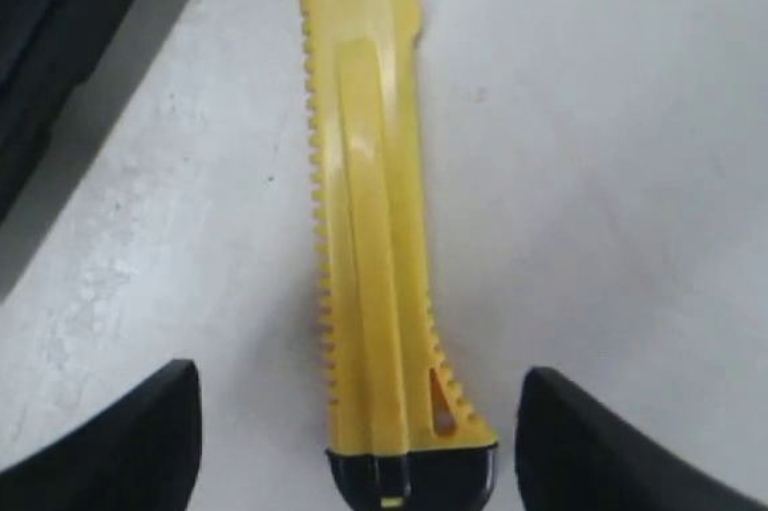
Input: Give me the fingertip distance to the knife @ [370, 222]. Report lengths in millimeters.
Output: 43
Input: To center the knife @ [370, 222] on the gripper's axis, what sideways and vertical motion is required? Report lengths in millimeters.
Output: 5 to the right, then 31 up
